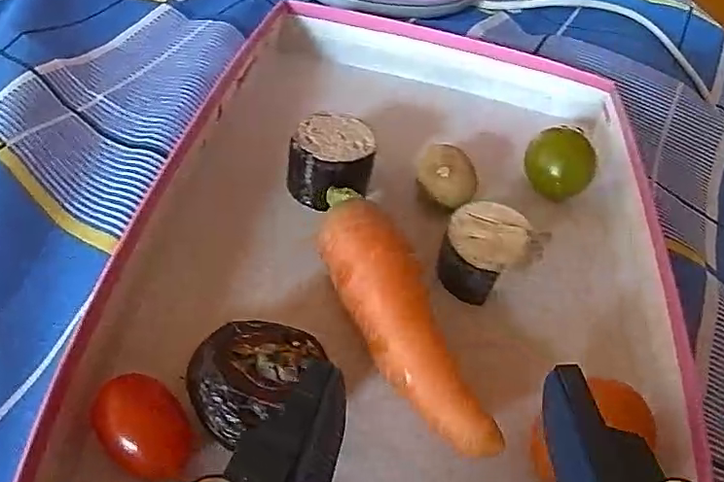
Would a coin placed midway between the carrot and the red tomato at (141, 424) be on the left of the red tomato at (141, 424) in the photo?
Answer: no
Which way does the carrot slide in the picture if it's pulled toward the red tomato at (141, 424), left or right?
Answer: left
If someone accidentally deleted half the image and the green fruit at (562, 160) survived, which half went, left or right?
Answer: left
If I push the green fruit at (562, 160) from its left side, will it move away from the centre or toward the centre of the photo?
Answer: away from the centre
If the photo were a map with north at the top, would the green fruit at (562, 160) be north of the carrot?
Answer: yes
